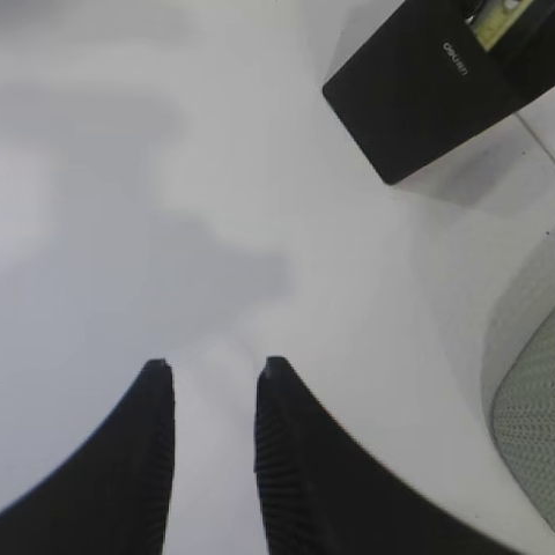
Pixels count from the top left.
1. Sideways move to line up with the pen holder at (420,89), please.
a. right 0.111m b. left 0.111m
a
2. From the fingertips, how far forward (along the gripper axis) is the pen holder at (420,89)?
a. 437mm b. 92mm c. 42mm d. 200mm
d
